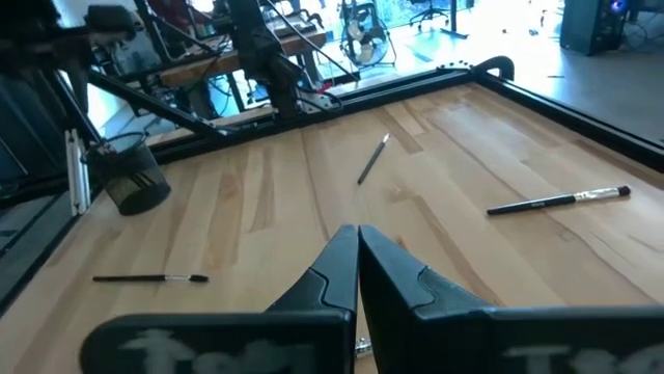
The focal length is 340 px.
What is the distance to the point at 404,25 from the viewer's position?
14.126ft

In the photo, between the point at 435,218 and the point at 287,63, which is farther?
the point at 287,63

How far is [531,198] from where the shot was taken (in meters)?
0.35

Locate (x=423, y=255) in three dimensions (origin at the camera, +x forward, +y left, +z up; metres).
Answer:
(0.324, -0.090, -0.067)

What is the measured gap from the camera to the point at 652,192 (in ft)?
1.07

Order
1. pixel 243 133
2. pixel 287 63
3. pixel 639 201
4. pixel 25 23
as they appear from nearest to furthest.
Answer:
pixel 639 201 < pixel 25 23 < pixel 287 63 < pixel 243 133

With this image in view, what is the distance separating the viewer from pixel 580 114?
444 mm

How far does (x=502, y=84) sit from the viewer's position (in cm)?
58.1

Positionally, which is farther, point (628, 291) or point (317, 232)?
point (317, 232)

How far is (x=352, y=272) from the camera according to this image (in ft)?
0.24

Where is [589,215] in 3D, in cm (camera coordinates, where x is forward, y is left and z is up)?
(31.9, -24.8, -2.9)

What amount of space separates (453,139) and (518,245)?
0.719ft

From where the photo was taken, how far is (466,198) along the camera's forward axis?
378mm

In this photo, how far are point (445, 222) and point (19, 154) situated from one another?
3.47m

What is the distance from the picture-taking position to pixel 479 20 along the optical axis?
4170mm

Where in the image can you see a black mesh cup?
(132,178)

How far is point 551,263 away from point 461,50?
3.66 metres

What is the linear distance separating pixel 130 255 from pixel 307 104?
0.40 m
